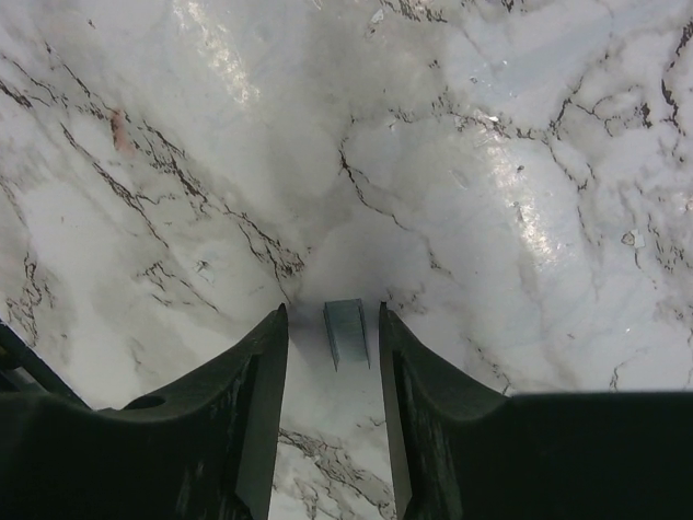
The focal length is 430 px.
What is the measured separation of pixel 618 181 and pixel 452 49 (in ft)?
0.206

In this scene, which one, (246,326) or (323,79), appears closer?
(323,79)

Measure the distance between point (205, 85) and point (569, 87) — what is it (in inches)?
4.04

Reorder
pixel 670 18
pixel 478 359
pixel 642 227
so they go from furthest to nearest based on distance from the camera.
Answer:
pixel 478 359 > pixel 642 227 > pixel 670 18

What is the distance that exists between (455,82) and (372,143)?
28 mm

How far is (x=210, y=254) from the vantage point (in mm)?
147

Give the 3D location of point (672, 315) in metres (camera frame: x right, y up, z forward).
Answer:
(0.111, -0.019, 0.143)

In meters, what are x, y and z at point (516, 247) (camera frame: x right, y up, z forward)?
(0.055, 0.004, 0.137)

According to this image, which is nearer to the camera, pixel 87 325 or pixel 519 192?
pixel 519 192

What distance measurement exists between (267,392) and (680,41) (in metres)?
0.141

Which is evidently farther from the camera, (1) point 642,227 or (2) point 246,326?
(2) point 246,326

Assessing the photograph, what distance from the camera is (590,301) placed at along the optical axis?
143 mm

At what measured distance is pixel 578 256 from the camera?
137 mm

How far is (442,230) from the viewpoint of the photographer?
13.7 centimetres

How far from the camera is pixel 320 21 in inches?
4.53

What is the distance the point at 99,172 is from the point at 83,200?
1.2cm

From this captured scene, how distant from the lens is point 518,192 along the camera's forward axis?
13.0 cm

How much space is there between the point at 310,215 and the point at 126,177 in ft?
0.198

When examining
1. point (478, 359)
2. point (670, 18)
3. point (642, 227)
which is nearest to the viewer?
point (670, 18)

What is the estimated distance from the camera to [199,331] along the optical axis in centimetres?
16.1

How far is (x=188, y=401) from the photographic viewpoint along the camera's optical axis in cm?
7.4

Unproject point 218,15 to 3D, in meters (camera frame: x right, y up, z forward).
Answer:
(-0.035, 0.066, 0.117)

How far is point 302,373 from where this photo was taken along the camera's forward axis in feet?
0.541
